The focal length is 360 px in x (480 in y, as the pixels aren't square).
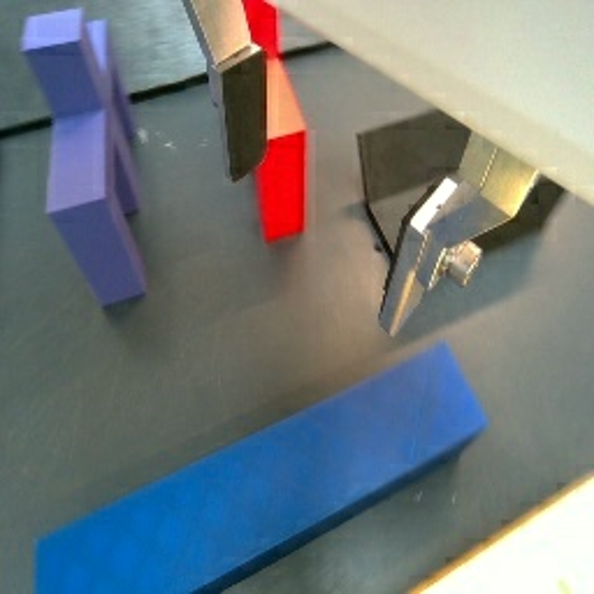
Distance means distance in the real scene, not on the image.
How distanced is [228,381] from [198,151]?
0.165 m

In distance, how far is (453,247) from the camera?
0.355 ft

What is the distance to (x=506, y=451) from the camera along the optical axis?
200mm

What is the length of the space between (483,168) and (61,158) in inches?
8.52

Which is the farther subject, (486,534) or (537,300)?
(537,300)

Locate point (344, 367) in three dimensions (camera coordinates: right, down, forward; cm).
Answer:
(3.3, 3.1, 22.3)

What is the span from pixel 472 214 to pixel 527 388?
15.8cm

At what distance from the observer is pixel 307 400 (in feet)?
0.704

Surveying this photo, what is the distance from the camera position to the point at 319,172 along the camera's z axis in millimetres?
298

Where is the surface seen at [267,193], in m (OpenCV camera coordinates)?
(-0.014, -0.052, 0.239)

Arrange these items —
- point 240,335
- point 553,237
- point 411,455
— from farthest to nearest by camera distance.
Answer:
point 553,237 → point 240,335 → point 411,455

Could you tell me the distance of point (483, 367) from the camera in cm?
22.2

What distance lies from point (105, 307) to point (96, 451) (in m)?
0.074

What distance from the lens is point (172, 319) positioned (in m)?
0.239

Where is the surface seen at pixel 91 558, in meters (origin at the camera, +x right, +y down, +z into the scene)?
(-0.081, 0.079, 0.147)

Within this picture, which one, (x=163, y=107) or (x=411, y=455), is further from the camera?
(x=163, y=107)

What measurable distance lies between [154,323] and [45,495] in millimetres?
91

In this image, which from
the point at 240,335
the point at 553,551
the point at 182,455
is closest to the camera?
the point at 553,551

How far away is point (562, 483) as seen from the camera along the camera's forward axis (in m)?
0.193

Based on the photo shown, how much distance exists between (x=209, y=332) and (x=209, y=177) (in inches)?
4.38

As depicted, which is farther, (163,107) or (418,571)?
(163,107)

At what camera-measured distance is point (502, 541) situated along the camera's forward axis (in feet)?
0.439

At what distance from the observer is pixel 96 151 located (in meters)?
0.209
